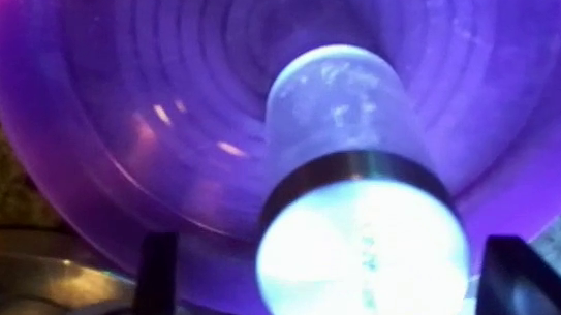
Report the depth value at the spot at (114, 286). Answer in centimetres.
26.4 cm.
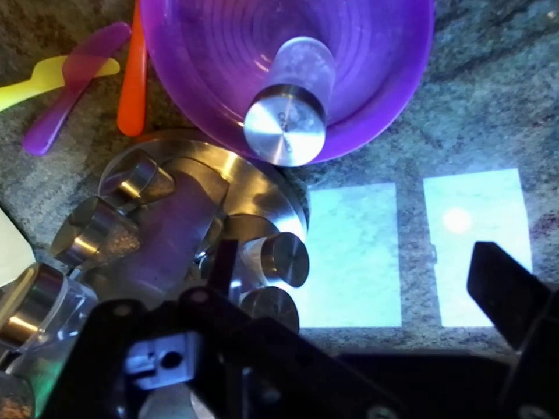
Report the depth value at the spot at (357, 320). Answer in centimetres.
47.0 cm.
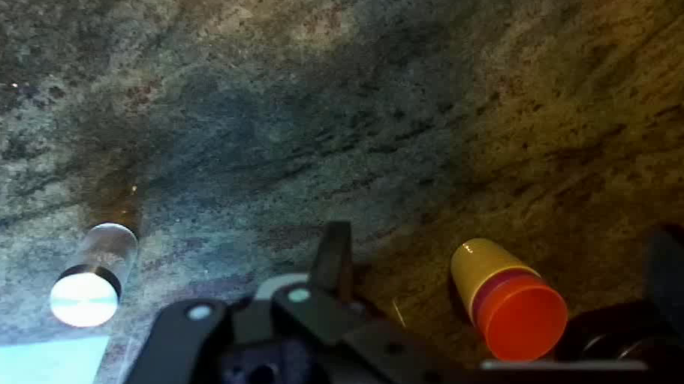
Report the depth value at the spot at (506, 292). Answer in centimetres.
45.7 cm.
